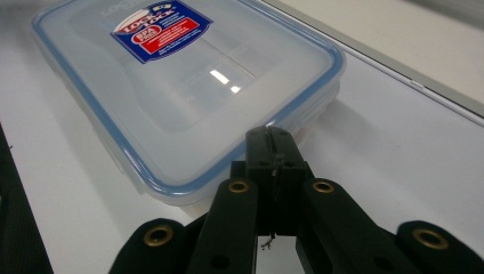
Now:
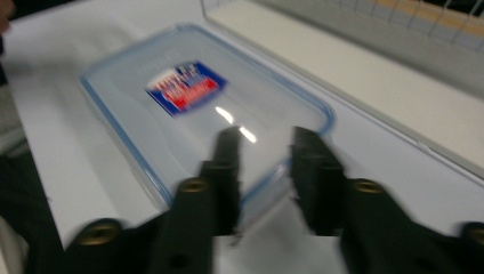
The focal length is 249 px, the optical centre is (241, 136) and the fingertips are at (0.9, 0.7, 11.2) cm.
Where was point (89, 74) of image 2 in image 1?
[43, 18]
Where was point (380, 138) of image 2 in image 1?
[374, 80]
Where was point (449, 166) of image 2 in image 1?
[445, 105]
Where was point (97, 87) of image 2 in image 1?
[52, 32]
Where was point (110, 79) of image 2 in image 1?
[68, 23]
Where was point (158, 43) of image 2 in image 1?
out of view
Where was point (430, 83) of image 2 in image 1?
[431, 18]
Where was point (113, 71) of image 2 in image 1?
[72, 13]
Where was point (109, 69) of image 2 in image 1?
[67, 11]
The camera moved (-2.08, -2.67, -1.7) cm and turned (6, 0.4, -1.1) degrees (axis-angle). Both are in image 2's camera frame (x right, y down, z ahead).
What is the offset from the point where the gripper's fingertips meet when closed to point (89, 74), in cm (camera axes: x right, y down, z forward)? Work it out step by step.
Match in image 1: (43, 18)
Lens distortion: small
With the camera's turn undone = (43, 18) rotated by (-6, -0.4, 1.1) degrees = (51, 44)
Shift in x = 51 - 89 = -38 px
Pixels from centre = 51 - 241 = -190 px
Depth = (focal length × move right - pixels from centre × move ahead) / shift = (249 × (-2.08) - (-190) × (-1.7)) / (-38) = (-517.92 - 323) / (-38) = -840.92 / (-38) = 22.1 cm
Right of the camera = (x - centre x) × depth / focal length = (89 - 241) × 22.1 / 249 = -13.5 cm
Down from the camera = (y - centre y) × depth / focal length = (74 - 136) × 22.1 / 249 = -5.5 cm
From the fingertips = (right, down, depth) - fingertips = (-13.5, -5.5, 22.1) - (0.9, 0.7, 11.2) = (-14.4, -6.2, 10.9) cm
Is that point where the fingertips would close? no
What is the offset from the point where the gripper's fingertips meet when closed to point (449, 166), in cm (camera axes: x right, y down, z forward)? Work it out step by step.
Match in image 1: (445, 105)
Lens distortion: small
With the camera's turn undone = (445, 105) rotated by (-6, -0.4, 1.1) degrees = (441, 135)
Shift in y = 135 - 166 = -31 px
Pixels from centre = 135 - 136 = -1 px
Depth = (focal length × move down - pixels from centre × move ahead) / shift = (249 × (-2.67) - (-1) × (-1.7)) / (-31) = (-664.83 - 1.7) / (-31) = -666.53 / (-31) = 21.5 cm
Right of the camera = (x - centre x) × depth / focal length = (449 - 241) × 21.5 / 249 = 18.0 cm
Down from the camera = (y - centre y) × depth / focal length = (166 - 136) × 21.5 / 249 = 2.6 cm
From the fingertips = (right, down, depth) - fingertips = (18.0, 2.6, 21.5) - (0.9, 0.7, 11.2) = (17.1, 1.9, 10.3) cm
Is that point where the fingertips would close? no
